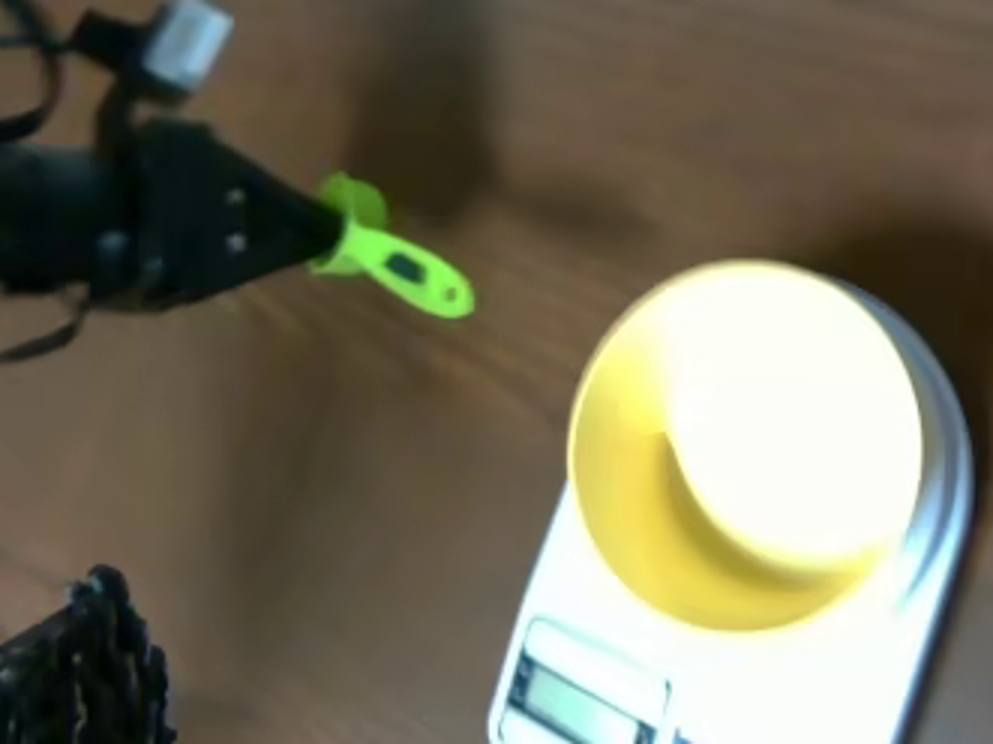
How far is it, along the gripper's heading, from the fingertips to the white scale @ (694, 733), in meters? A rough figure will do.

0.18 m.

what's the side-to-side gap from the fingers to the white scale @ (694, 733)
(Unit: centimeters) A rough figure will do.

3 cm to the right, roughly.

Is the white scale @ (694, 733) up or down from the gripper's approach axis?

The gripper should go down.

